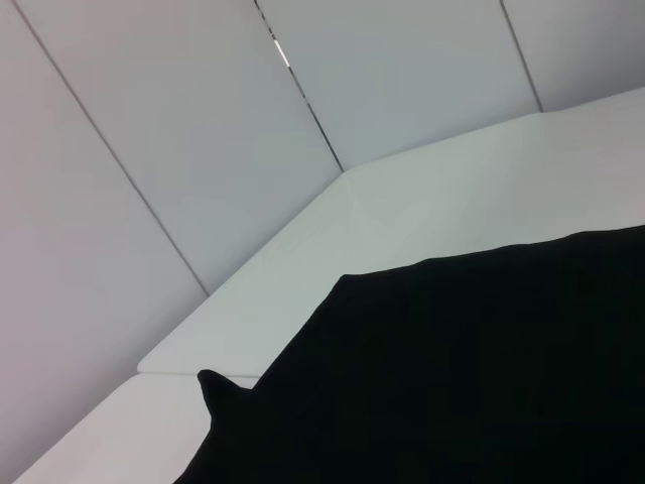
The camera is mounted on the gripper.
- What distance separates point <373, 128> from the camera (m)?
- About 1.13 m.
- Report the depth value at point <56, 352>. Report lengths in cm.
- The camera is 83 cm from point <56, 352>.
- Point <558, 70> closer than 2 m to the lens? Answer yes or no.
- yes
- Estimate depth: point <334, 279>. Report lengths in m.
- Its depth is about 0.78 m.
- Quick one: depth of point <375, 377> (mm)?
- Close to 535 mm.
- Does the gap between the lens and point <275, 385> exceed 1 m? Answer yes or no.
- no
